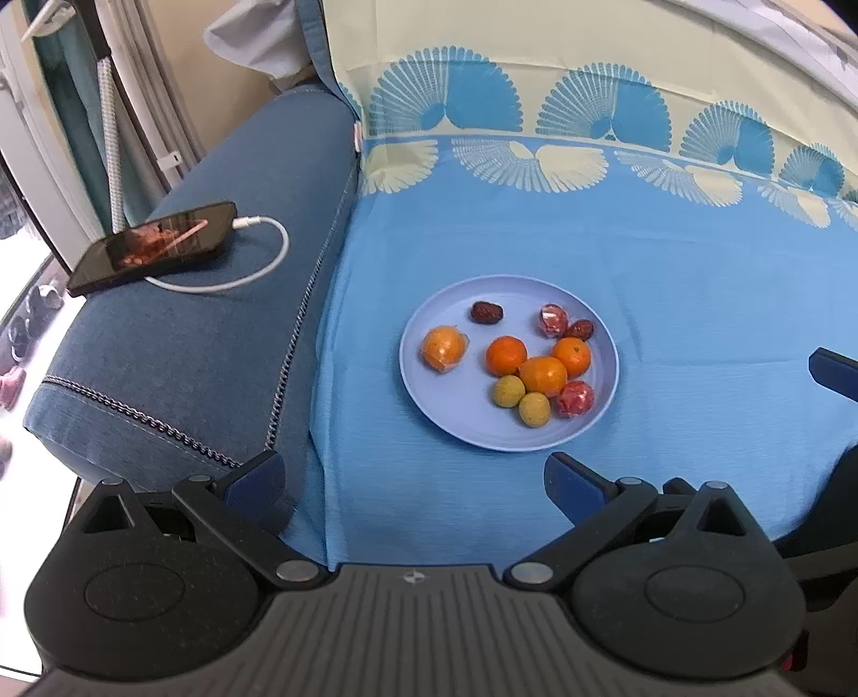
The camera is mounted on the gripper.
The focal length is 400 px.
Operator: For a time-of-flight sensor at the lens, would the cloth-covered backrest located at [537, 81] or the wrapped orange located at [444, 349] return its echo later? Select the wrapped orange located at [444, 349] or the cloth-covered backrest located at [537, 81].
a) the cloth-covered backrest b) the wrapped orange
Robot: a) the cloth-covered backrest
Operator: In a horizontally flipped copy of this photo, which side would the phone located at [153, 247] be on compared with the cloth-covered backrest located at [537, 81], right or left?
a) right b) left
Robot: a) right
Operator: From the camera's view, which side of the cloth-covered backrest located at [537, 81] faces away from the phone located at [153, 247], right or left, so a sideways reach there won't hit the phone located at [153, 247]?
a) right b) left
Robot: a) right
Operator: If both sat the same distance from one lamp, which of the light blue plate located at [429, 400] or the wrapped orange located at [444, 349] would cast the smaller shadow?
a) the wrapped orange b) the light blue plate
Robot: a) the wrapped orange
